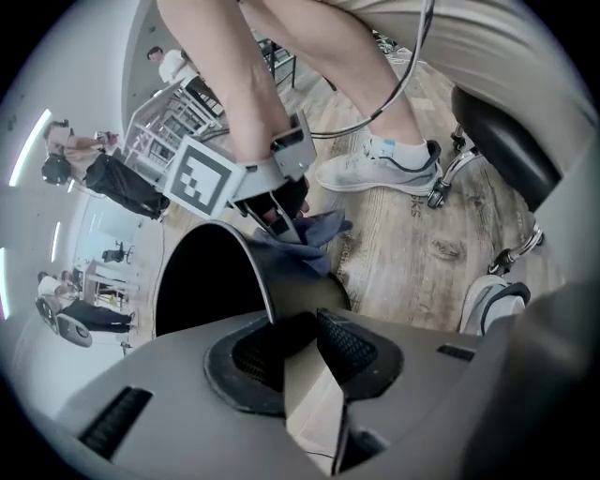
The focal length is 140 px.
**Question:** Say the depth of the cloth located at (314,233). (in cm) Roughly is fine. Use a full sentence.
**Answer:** Relative to the camera, the cloth located at (314,233) sits at a depth of 21 cm.

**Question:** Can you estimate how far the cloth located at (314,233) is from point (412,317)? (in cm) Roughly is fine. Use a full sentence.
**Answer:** distance from point (412,317) to the cloth located at (314,233) is roughly 25 cm

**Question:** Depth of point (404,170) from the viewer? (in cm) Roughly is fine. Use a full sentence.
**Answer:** From the viewpoint of this photo, point (404,170) is 22 cm away.

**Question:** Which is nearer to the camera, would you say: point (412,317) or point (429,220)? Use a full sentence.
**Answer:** Of point (412,317) and point (429,220), nearest the camera position is point (412,317).

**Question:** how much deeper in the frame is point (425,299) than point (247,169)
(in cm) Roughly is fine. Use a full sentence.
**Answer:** Relative to the camera, point (425,299) is deeper than point (247,169) by 9 cm.

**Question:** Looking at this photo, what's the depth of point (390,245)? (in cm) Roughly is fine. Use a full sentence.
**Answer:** Looking through the camera, point (390,245) is about 27 cm away.

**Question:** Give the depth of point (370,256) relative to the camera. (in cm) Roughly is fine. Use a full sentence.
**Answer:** In this image, the depth of point (370,256) is roughly 28 cm.

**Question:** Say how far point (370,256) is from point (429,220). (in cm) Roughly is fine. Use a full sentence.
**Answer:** Measured point to point, point (370,256) and point (429,220) are 16 cm apart.

